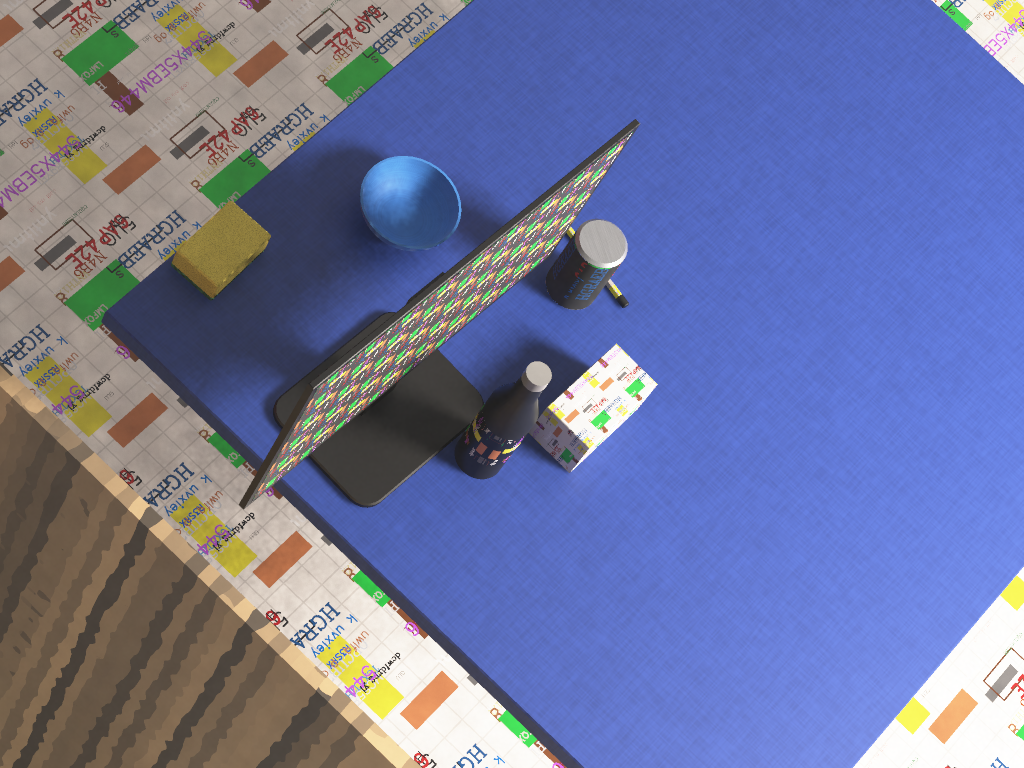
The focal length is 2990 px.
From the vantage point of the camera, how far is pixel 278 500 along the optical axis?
14.578 ft

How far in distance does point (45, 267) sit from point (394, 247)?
1077 millimetres

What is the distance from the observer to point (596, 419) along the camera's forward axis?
11.476 ft

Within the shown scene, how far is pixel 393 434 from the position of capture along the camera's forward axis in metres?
3.48

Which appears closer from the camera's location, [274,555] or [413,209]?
[413,209]

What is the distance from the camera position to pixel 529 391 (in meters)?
3.33

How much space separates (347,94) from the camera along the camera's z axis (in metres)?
4.78

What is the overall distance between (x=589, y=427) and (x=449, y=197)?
0.35 meters

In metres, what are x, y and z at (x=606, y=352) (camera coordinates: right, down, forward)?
(0.112, -0.037, 3.542)

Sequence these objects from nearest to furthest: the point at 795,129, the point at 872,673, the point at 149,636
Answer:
the point at 149,636 < the point at 872,673 < the point at 795,129

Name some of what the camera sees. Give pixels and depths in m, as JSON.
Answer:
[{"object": "can", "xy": [586, 264], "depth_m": 3.540}, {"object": "bottle", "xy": [502, 423], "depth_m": 3.379}]

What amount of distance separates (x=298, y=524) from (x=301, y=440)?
1238 millimetres

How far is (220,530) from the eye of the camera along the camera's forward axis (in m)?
4.39

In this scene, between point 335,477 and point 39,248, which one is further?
point 39,248

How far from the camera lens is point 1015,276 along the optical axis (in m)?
3.87

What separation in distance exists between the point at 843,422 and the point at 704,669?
39.6 cm

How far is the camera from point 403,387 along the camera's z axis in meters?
3.51

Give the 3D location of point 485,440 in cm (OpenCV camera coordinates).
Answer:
(-3.0, 6.5, 342.3)
